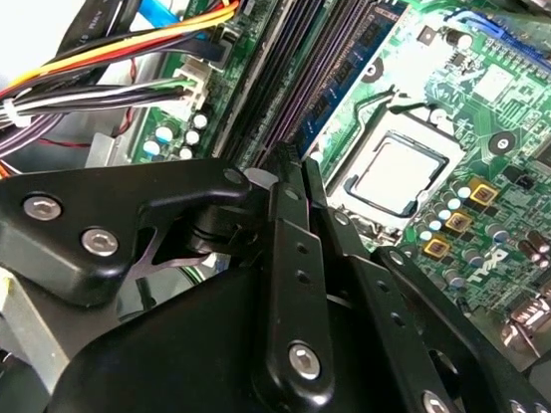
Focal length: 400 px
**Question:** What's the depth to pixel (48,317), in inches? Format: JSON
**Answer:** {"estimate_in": 2.6}

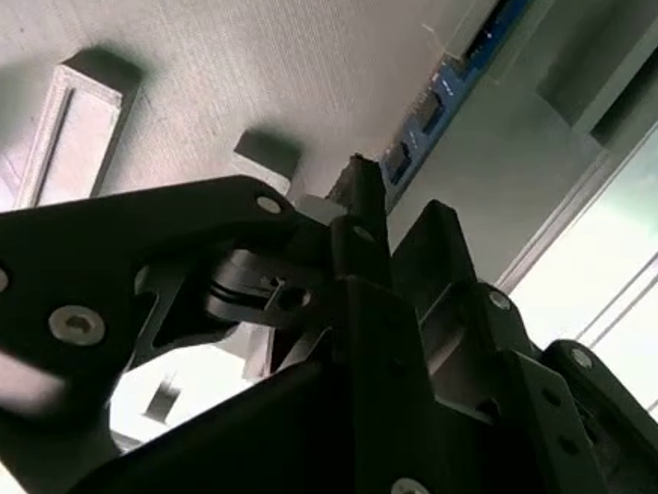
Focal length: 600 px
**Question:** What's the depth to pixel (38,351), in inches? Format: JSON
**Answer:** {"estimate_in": 2.7}

